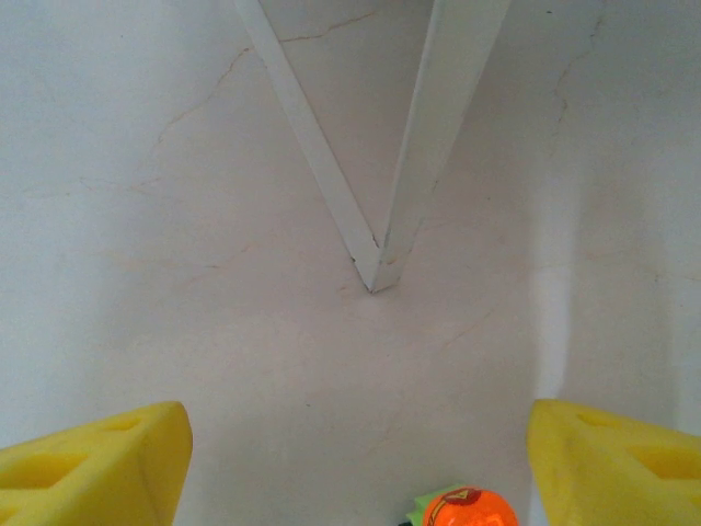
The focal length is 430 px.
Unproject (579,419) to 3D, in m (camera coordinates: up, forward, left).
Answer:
(-0.029, 0.080, -0.043)

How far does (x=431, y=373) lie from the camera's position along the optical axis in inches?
6.39

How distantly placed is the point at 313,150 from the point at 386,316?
80 mm

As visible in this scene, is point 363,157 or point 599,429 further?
point 363,157

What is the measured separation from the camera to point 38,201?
0.176 m

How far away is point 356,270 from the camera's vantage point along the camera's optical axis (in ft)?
0.571

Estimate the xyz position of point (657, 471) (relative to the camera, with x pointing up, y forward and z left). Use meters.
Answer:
(-0.035, 0.071, -0.051)

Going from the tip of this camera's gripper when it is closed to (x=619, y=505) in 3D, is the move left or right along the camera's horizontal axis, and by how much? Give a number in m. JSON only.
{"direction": "right", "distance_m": 0.038}

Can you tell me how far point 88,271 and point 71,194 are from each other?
3.6 centimetres

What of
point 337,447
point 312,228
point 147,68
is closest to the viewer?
point 337,447

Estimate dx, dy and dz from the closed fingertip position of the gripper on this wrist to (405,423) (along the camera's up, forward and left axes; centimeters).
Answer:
(-2.4, 6.2, -1.8)

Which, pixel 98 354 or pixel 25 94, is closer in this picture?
pixel 98 354

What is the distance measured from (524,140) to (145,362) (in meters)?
0.188

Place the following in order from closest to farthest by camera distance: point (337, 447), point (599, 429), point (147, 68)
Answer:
point (599, 429) < point (337, 447) < point (147, 68)

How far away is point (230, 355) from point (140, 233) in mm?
63

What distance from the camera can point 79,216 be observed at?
175 mm

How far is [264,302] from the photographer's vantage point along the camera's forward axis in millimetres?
167

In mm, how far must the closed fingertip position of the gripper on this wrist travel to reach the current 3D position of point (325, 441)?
66

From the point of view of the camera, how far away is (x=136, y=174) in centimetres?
18.3

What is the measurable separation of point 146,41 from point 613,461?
242 mm

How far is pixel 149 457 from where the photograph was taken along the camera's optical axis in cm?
7.8

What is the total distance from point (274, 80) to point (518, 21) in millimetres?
135

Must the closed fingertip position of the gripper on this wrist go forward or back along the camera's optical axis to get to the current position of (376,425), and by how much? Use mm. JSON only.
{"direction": "forward", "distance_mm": 61}

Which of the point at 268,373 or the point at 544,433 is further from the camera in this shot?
the point at 268,373

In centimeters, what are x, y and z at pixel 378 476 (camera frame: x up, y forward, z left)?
(-7.4, 14.9, -0.9)

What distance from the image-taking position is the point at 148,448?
3.05 inches

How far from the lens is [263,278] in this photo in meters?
0.171
